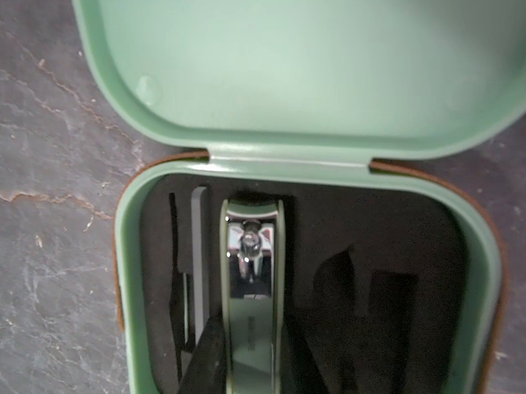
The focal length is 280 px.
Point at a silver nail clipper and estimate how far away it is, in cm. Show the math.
Pixel: (251, 224)
Endpoints: (223, 318), (282, 318)
Span in pixels = 282 - 223 = 59 px
Actual span ≈ 1.7 cm
Distance from the camera = focal length * actual span / span in pixels = 280 * 1.7 / 59 = 8.1 cm
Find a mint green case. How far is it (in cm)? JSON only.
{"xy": [307, 55], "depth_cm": 6.6}
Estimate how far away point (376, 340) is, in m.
0.089
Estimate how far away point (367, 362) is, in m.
0.091
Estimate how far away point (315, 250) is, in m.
0.087
